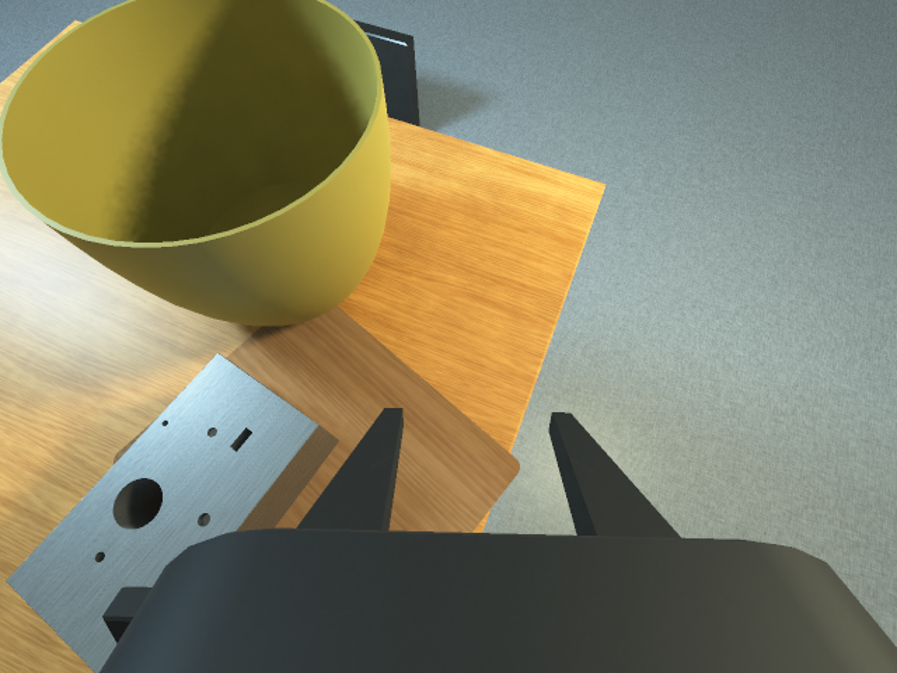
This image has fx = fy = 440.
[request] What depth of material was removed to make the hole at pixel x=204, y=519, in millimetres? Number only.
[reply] 7
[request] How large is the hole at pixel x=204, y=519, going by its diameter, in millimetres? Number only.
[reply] 8
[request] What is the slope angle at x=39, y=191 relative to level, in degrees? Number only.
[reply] 89
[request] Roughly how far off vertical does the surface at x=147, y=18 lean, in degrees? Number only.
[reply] 1
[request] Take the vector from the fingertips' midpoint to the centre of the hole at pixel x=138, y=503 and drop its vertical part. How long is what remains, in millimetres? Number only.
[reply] 214
